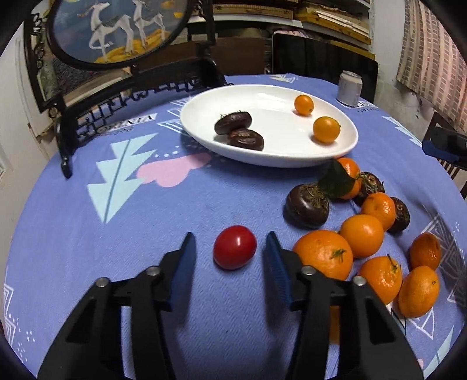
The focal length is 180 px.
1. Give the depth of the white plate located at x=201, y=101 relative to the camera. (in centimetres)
about 26.9cm
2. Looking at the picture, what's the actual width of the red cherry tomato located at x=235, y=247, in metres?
about 0.033m
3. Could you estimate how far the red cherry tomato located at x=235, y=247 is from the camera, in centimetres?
about 11.0cm
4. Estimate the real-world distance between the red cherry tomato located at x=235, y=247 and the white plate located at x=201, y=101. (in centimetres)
about 24.8cm
